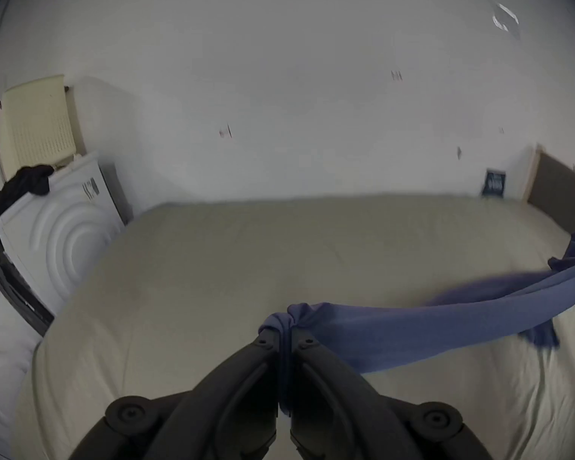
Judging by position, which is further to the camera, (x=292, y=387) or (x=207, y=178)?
(x=207, y=178)

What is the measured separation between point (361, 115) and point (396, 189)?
341 millimetres

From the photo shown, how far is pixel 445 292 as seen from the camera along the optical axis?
34.8 cm

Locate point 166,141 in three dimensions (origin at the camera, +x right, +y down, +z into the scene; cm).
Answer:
(-49.8, -36.9, 74.8)

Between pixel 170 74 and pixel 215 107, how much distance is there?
0.240 meters

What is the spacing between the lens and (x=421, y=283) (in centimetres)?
37.9

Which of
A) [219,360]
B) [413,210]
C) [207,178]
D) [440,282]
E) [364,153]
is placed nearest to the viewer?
[219,360]

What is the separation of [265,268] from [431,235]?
0.462m

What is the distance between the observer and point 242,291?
41.2 centimetres

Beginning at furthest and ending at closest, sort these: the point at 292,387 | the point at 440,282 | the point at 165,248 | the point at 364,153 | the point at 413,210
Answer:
1. the point at 364,153
2. the point at 413,210
3. the point at 165,248
4. the point at 440,282
5. the point at 292,387

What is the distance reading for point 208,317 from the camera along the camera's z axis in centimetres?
36.2

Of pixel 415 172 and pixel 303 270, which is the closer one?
pixel 303 270

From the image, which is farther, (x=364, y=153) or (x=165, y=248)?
(x=364, y=153)

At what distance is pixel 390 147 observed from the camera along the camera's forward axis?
720 millimetres

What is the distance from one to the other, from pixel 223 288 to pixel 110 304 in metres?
0.307

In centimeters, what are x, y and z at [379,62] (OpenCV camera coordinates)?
(31.7, -58.4, 55.1)

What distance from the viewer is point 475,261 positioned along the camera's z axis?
1.320ft

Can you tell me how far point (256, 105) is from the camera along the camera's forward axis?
672 mm

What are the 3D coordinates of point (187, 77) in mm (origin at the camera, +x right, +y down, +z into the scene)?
(-368, -569, 608)

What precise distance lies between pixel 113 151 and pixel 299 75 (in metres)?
0.891

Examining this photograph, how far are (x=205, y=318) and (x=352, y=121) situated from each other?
74.7 centimetres

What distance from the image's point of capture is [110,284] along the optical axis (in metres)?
0.440

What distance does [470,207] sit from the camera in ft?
2.076
